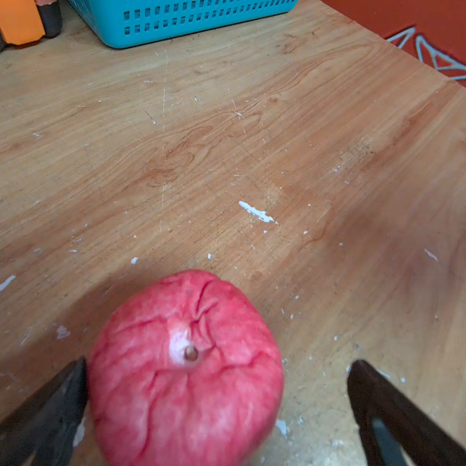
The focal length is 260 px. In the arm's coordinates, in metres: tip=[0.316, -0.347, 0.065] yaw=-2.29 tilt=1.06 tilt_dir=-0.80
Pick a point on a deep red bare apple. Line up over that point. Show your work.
Deep red bare apple: at (186, 369)
Going straight down, the gripper lands at: (220, 373)
Error right in the image ≈ -0.013 m
Error up in the image ≈ -0.001 m
Image right, in the arm's axes = (cos(yaw), sin(yaw)) = (cos(-2.29), sin(-2.29)) = (-0.659, -0.752)
Image up, in the arm's axes = (-sin(yaw), cos(yaw)) = (0.752, -0.659)
Move = error right · image right + error up · image up = -0.013 · (-0.659, -0.752) + (-0.001) · (0.752, -0.659) = (0.008, 0.010) m
New position = tip + move = (0.316, -0.347) + (0.008, 0.010) = (0.324, -0.337) m
Length of the move = √(0.008² + 0.010²) = 0.013 m
Lined up before the move (within 0.02 m)? 0.013 < 0.02, so yes
